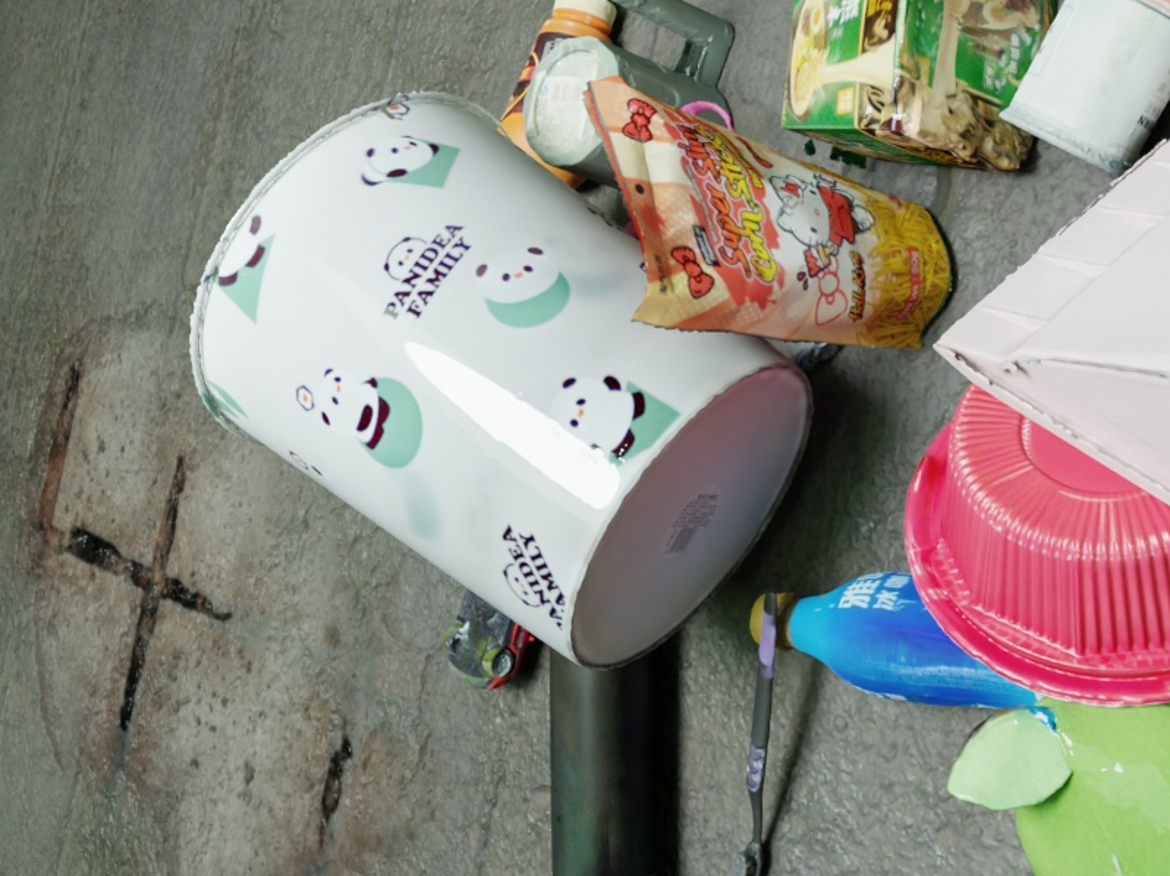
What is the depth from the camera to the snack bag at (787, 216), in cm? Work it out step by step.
Opposite edges: (591, 121), (953, 275)
Real size across the view: about 19.7 cm
Apparent size = sqrt((953 - 591)^2 + (275 - 121)^2) = 393 px
Focal length: about 1350 px
Depth = focal length * real size / apparent size = 1350 * 19.7 / 393 = 67.7 cm
